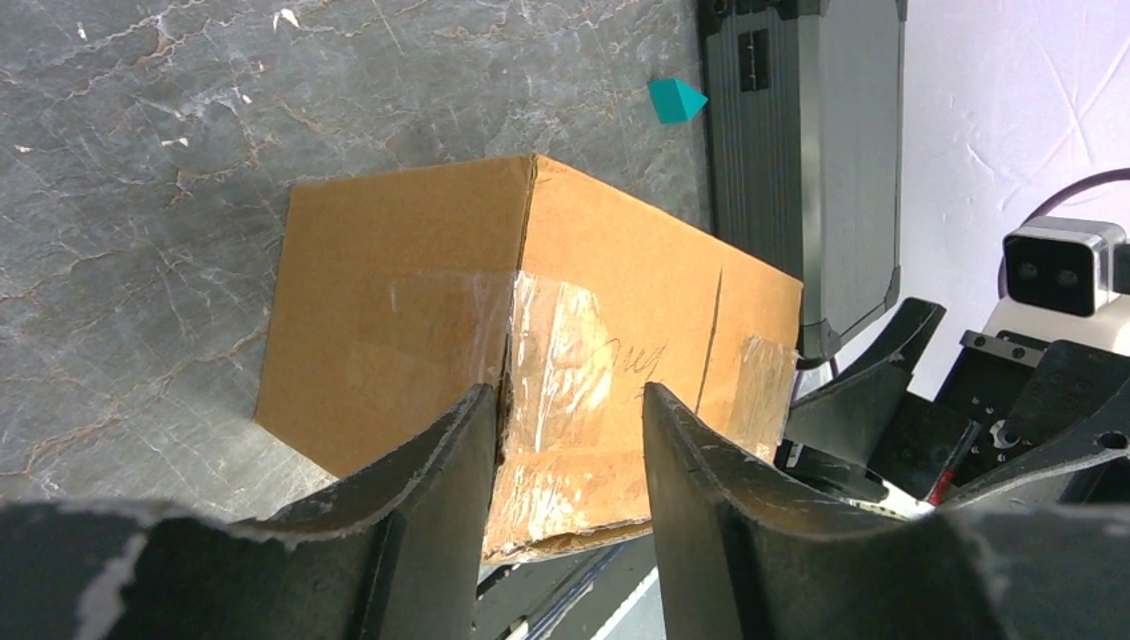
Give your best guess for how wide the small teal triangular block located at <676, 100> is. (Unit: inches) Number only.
1.6
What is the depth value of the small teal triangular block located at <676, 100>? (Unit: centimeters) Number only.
43.1
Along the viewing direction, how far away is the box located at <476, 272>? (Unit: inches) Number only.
6.5
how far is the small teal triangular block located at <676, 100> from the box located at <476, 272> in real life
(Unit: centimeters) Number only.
32.4
